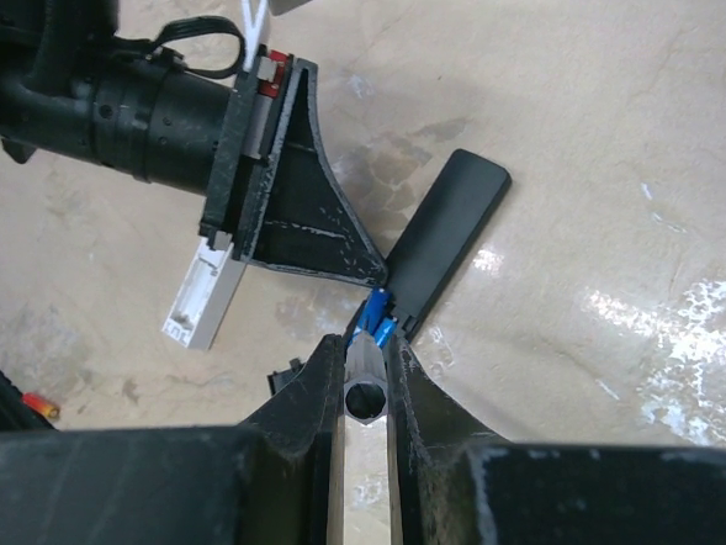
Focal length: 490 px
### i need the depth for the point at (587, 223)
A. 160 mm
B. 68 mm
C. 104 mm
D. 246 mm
D. 246 mm

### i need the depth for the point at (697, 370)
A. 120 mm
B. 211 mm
B. 211 mm

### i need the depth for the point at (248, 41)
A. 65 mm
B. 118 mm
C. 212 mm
C. 212 mm

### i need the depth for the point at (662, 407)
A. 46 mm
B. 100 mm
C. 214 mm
C. 214 mm

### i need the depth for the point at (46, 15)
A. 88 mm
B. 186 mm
B. 186 mm

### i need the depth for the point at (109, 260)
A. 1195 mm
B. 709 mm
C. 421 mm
C. 421 mm

